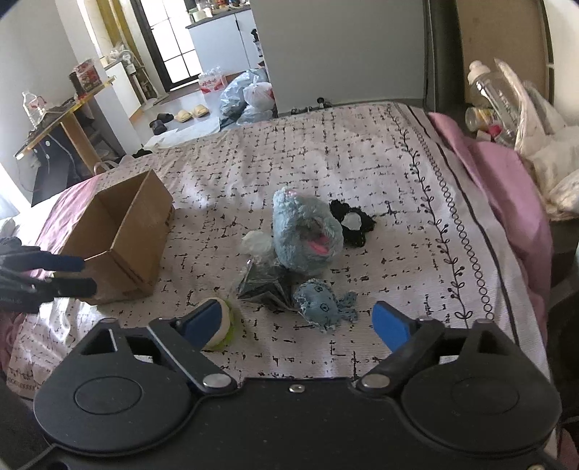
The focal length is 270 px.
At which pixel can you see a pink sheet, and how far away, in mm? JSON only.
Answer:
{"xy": [499, 170], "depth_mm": 362}

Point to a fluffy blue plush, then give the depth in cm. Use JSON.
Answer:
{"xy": [305, 231], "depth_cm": 29.7}

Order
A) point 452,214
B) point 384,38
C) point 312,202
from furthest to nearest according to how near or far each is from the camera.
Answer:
point 384,38, point 452,214, point 312,202

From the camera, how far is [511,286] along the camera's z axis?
0.243m

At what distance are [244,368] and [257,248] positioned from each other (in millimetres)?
148

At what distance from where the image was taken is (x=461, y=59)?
0.445 metres

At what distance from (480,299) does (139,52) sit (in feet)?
12.133

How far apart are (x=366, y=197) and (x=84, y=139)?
1.224 metres

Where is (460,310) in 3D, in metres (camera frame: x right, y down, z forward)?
(0.180, 0.078, 0.249)

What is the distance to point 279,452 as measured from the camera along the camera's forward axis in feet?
0.121

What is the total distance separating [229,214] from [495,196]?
0.438 meters

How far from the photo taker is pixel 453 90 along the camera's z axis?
0.503 meters

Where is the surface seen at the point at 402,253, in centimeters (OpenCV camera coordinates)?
(13.2, 1.7, 31.7)

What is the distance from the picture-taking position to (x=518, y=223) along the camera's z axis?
0.315m

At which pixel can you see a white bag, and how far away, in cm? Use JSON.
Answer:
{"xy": [257, 242], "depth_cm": 34.4}

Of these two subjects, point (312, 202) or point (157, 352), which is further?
point (312, 202)

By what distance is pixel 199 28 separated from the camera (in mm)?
1875

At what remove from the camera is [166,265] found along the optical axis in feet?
1.250

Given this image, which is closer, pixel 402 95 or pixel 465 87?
pixel 465 87

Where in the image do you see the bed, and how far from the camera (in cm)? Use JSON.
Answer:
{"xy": [362, 152], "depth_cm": 46.0}

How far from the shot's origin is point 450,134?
1.441ft
